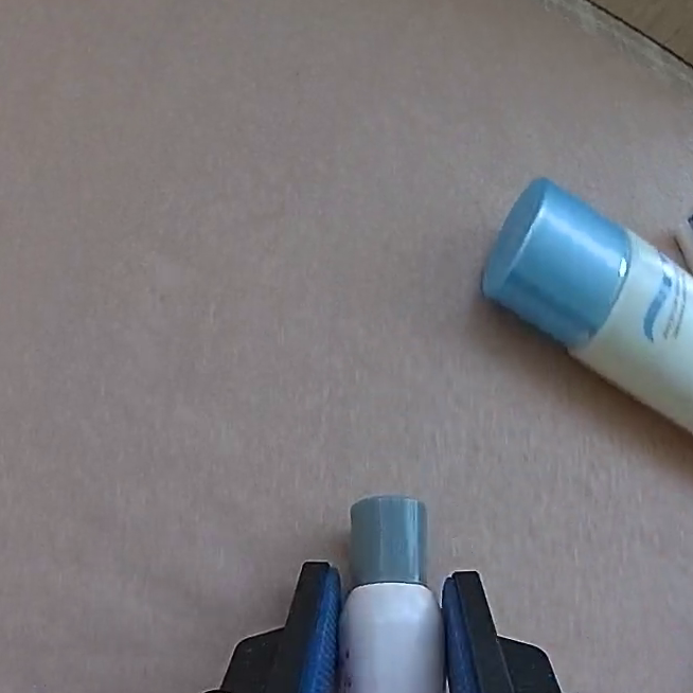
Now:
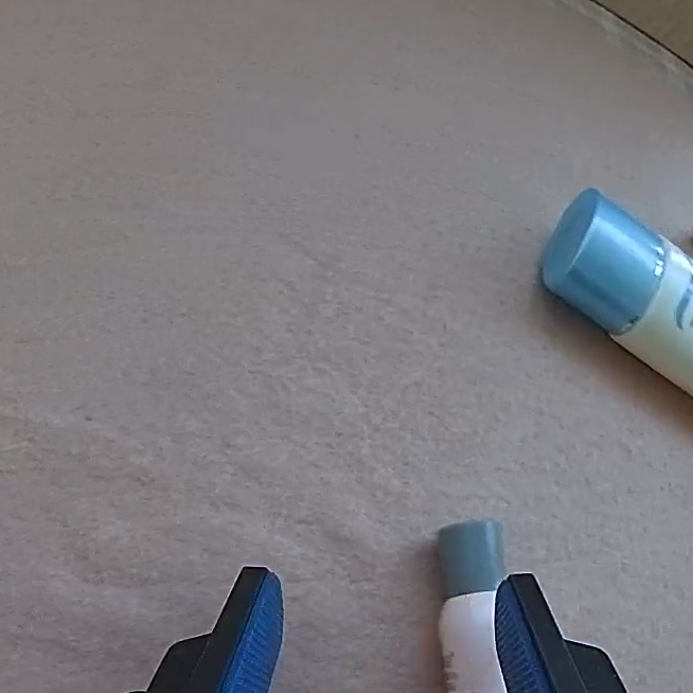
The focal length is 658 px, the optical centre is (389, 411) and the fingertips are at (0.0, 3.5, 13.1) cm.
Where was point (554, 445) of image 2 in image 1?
[491, 487]
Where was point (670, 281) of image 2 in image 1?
[637, 283]
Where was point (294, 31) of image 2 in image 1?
[213, 25]
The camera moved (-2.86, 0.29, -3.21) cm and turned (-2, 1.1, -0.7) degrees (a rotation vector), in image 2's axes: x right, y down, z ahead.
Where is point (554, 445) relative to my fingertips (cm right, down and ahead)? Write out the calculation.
Same point in image 1: (491, 487)
Lens distortion: small
Corrected for the turn = (491, 487) rotated by (2, -1.1, 0.7) degrees = (477, 465)
Disparity in x = 477 - 554 = -77 px
Pixels from centre = 477 - 389 = 88 px
Depth = (focal length * move right - pixels from centre * move ahead) / disparity = (658 * (-2.86) - 88 * (-3.21)) / (-77) = (-1881.88 - (-282.48)) / (-77) = -1599.4 / (-77) = 20.8 cm
Right of the camera: about 5.4 cm
Down from the camera: about 1.1 cm
From the fingertips = (right, down, depth) - fingertips = (5.4, 1.1, 20.8) - (0.0, 3.5, 13.1) = (5.4, -2.4, 7.7) cm
Would the fingertips close on that exact spot? no
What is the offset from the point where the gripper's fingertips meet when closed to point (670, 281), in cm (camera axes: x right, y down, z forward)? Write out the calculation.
Same point in image 1: (637, 283)
Lens distortion: too large to triangulate
Depth by eye: about 20.6 cm
Right of the camera: about 9.6 cm
Down from the camera: about -4.4 cm
From the fingertips = (right, down, depth) - fingertips = (9.6, -4.4, 20.6) - (0.0, 3.5, 13.1) = (9.6, -7.9, 7.5) cm
Would the fingertips close on that exact spot? no
